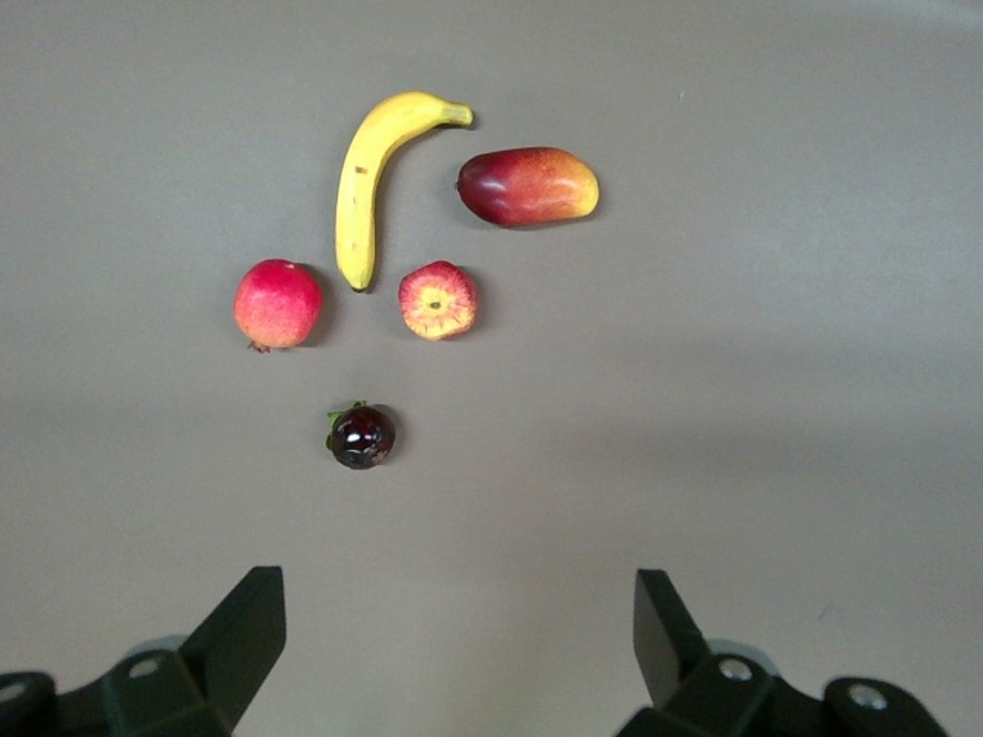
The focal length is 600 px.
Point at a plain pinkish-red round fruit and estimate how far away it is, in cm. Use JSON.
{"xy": [278, 295], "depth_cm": 51.4}
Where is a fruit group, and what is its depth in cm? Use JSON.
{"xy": [538, 185], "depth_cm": 50.2}
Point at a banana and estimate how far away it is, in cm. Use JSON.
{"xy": [404, 115], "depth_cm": 51.7}
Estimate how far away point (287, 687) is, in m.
0.645
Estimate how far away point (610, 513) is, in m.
0.598
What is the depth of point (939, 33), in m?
0.516
